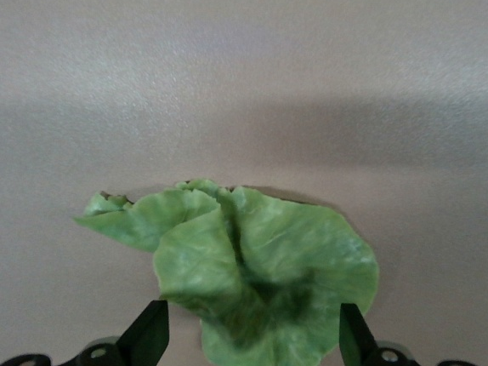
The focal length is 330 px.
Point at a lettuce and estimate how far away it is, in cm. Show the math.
Position in the image: (267, 266)
Edges: (176, 184), (333, 348)
Apparent span = sqrt((333 - 176)^2 + (348 - 184)^2) = 227 px
Real span ≈ 11.0 cm
Depth = focal length * real span / apparent span = 330 * 11.0 / 227 = 16.0 cm
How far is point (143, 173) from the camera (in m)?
0.16
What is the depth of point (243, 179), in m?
0.16
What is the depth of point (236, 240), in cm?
15.1
